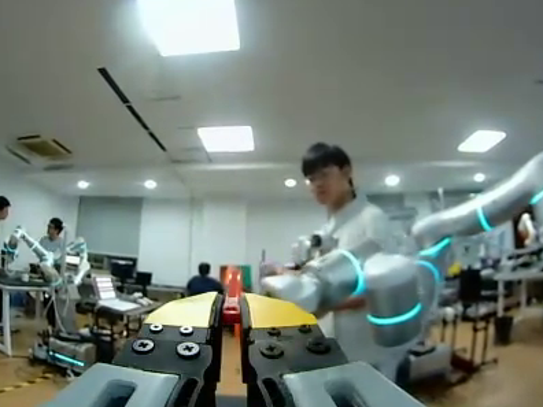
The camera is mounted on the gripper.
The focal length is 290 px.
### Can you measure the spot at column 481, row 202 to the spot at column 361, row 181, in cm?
437.3 cm

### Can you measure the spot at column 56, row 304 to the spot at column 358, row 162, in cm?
438.7 cm

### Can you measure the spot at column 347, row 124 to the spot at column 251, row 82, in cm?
132.5 cm

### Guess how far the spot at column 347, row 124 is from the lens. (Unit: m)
3.141 m

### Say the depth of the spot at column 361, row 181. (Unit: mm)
4894 mm

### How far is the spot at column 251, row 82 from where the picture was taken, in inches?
91.6 in

